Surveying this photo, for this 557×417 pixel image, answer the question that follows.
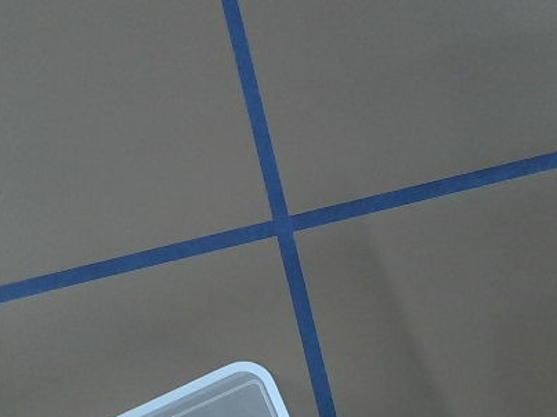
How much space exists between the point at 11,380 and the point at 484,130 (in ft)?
1.05

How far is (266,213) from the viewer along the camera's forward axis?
0.39 m

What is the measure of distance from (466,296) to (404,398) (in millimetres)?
71

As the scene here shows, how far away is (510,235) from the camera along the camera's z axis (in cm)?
38.3

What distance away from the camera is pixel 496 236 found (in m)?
0.38

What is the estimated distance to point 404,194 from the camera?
0.39 metres

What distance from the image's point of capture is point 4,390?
0.38m

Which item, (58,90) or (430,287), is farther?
(58,90)

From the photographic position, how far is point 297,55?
0.41 meters

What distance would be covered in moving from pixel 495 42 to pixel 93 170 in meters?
0.26

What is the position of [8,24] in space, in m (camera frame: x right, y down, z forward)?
(-0.167, -0.114, 0.416)

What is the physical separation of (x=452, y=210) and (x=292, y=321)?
0.386ft

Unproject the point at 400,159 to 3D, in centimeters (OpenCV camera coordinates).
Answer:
(7.4, -3.0, 39.3)

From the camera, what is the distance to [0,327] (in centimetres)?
38.4

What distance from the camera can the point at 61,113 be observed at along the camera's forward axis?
40.5cm

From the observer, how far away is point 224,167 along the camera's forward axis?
0.40 metres

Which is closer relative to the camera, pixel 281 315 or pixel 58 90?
pixel 281 315

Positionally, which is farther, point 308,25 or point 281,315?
point 308,25

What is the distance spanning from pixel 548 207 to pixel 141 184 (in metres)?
0.25

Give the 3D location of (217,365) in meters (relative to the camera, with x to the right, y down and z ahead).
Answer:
(-0.036, 0.093, 0.376)

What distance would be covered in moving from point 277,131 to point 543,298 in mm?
190
